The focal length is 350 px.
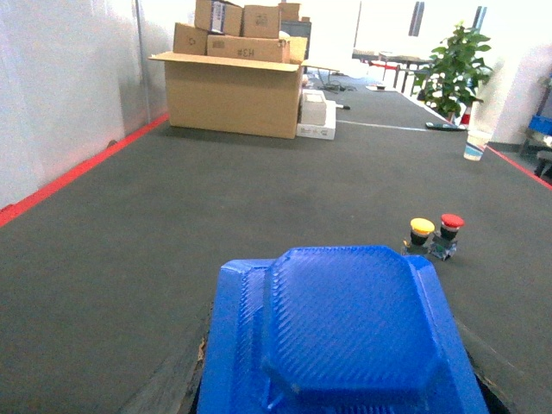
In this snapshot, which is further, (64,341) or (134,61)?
(134,61)

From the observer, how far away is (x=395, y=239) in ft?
2.26

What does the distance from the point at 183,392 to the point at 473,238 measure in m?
0.77

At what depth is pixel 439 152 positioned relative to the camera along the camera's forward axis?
126.7cm

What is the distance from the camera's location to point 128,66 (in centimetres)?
110.8

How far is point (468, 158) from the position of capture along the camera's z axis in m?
1.21

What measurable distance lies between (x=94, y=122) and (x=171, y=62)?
1.143 ft

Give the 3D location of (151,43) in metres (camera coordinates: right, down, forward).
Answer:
(-0.482, -0.626, 1.265)

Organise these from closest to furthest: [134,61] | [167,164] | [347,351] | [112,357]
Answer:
1. [347,351]
2. [112,357]
3. [167,164]
4. [134,61]

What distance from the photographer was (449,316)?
70mm

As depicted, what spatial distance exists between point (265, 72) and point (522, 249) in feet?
2.88

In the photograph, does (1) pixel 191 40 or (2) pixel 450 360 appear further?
(1) pixel 191 40

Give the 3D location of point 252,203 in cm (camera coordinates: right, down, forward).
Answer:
(-7.0, -2.5, 77.9)

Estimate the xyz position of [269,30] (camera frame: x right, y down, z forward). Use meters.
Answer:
(-0.047, -0.614, 1.154)

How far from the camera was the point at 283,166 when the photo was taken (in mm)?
1008

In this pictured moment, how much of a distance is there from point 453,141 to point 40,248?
4.692 ft

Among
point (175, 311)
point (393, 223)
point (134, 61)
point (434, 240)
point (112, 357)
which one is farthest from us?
point (134, 61)

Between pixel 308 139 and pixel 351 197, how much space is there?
476 mm

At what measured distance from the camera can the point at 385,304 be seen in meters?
0.07

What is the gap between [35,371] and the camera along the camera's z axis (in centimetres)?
38.8

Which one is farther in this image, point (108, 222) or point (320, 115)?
point (320, 115)

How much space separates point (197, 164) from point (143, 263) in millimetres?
454

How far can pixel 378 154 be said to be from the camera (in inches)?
46.25
